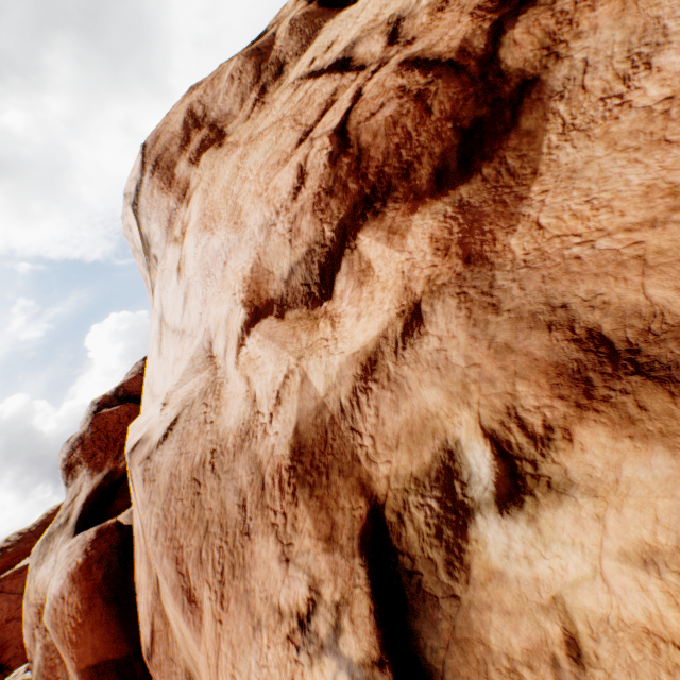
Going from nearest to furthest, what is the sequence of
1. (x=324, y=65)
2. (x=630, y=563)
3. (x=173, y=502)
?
(x=630, y=563), (x=173, y=502), (x=324, y=65)

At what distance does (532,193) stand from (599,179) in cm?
40

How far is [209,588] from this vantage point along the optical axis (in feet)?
10.0

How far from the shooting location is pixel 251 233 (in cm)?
414

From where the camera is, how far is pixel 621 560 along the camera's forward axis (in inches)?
60.9

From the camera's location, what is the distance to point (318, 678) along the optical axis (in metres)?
2.13

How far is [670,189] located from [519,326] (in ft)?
3.55

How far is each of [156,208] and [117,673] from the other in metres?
8.71

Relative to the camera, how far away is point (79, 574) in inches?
241

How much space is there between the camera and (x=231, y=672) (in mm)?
2654

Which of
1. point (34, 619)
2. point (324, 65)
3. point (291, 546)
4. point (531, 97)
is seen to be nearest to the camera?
point (291, 546)

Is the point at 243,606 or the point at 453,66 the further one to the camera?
the point at 453,66

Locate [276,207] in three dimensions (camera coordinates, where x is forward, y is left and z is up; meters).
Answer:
(3.86, 0.72, 1.50)

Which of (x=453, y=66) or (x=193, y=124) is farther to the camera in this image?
(x=193, y=124)

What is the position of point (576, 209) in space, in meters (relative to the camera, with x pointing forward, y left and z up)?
(2.11, -1.47, 0.81)

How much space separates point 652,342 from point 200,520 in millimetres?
3722

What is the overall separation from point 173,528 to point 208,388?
1.52m

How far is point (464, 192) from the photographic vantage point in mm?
2801

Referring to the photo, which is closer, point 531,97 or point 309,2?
point 531,97

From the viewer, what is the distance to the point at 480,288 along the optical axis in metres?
2.13

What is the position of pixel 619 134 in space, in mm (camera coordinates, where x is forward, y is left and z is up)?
(2354, -1938, 1423)

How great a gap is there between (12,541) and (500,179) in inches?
3222

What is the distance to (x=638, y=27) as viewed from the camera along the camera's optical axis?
2471 mm
